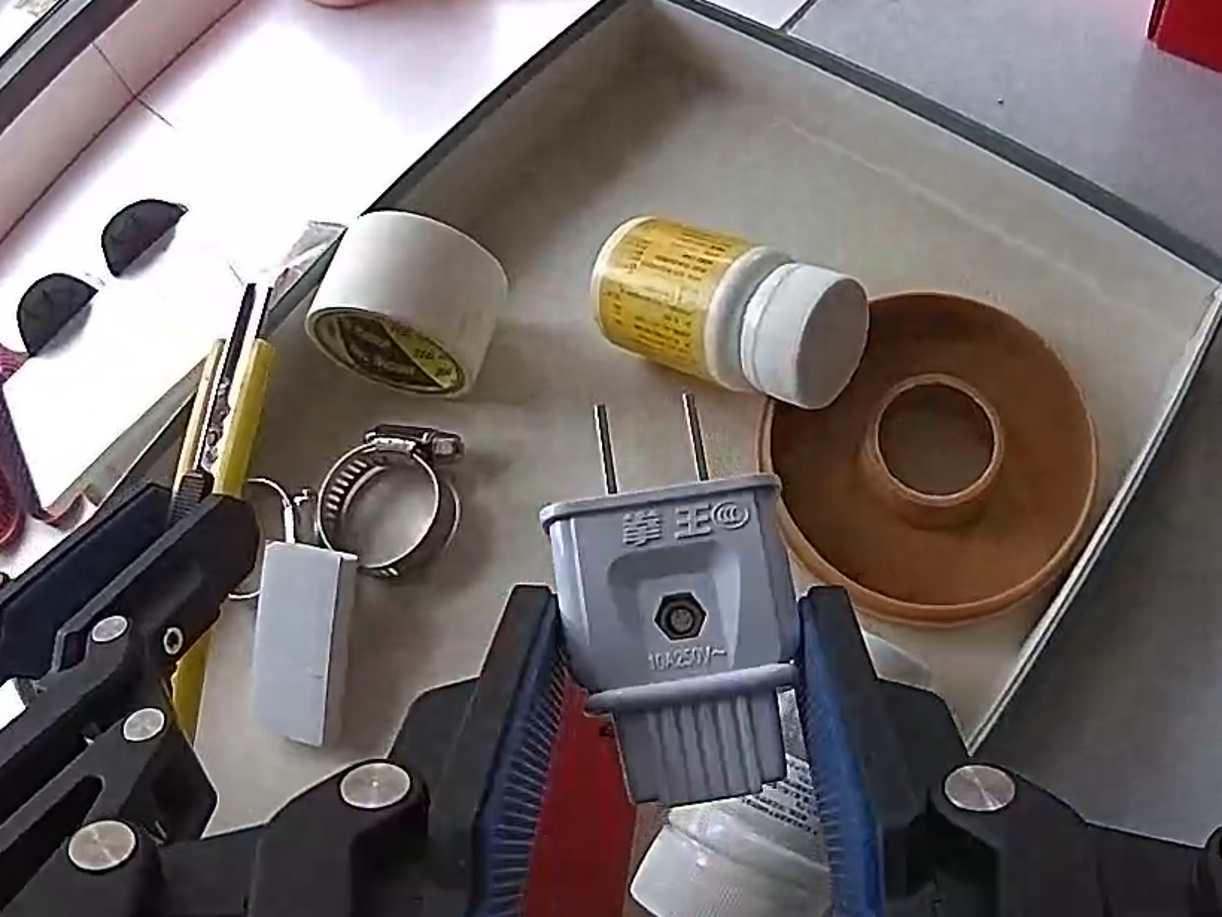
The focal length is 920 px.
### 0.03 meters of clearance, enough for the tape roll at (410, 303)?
no

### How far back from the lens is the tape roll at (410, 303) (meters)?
0.213 meters

